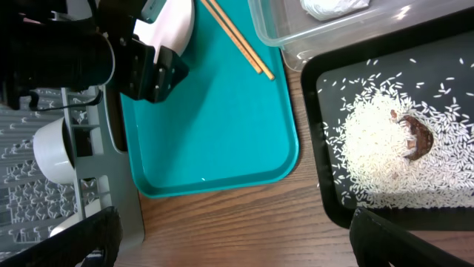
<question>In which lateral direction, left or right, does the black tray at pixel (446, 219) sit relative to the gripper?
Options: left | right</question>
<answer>right</answer>
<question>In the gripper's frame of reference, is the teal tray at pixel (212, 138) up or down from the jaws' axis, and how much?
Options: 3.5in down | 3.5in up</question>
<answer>3.5in down</answer>
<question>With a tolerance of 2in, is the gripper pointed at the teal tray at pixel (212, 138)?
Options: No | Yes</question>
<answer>No</answer>
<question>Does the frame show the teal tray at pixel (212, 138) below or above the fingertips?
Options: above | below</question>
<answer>above</answer>
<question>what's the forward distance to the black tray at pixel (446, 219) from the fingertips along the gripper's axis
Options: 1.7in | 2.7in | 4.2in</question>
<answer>4.2in</answer>
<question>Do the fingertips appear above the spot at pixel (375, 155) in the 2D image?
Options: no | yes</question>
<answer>no</answer>
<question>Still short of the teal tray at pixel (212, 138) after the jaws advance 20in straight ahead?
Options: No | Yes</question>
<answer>No</answer>
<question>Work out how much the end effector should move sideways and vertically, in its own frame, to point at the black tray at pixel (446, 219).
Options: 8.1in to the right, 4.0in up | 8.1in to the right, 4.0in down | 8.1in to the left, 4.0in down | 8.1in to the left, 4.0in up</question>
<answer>8.1in to the right, 4.0in down</answer>
